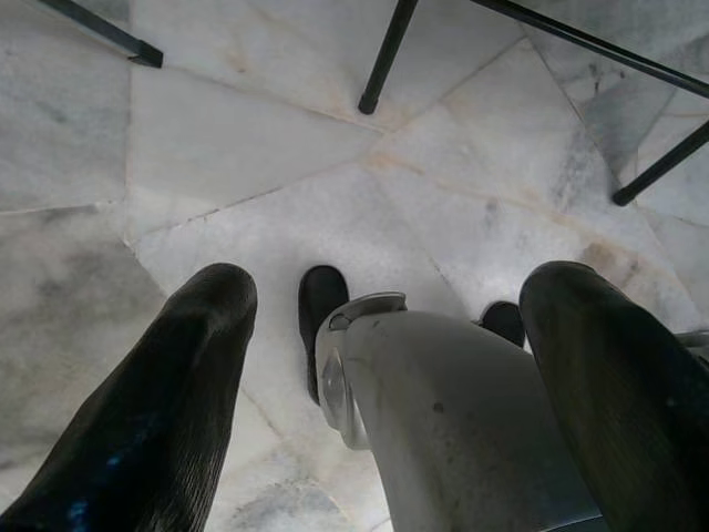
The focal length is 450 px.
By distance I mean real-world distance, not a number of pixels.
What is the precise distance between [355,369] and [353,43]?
519 millimetres

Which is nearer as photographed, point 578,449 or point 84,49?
point 578,449

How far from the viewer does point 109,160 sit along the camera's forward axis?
55.9cm

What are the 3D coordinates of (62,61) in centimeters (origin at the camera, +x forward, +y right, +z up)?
(54.5, -36.6, 25.4)

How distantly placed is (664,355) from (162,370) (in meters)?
0.072

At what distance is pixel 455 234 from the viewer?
2.051 feet

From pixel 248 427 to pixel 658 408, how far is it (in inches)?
23.35

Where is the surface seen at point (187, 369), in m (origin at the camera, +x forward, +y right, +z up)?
(0.063, -0.024, -0.015)

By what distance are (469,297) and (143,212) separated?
45.1 cm

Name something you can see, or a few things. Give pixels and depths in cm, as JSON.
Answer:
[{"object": "pale marble floor", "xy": [255, 188], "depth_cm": 58.5}]

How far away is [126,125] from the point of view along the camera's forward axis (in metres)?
0.560

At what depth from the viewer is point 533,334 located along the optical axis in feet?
0.321

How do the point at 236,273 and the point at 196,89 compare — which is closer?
the point at 236,273

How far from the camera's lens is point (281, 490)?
0.600 metres

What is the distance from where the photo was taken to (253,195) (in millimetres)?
585

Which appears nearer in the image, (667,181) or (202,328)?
(202,328)

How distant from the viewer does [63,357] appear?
56.1 cm

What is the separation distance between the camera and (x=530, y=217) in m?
0.639
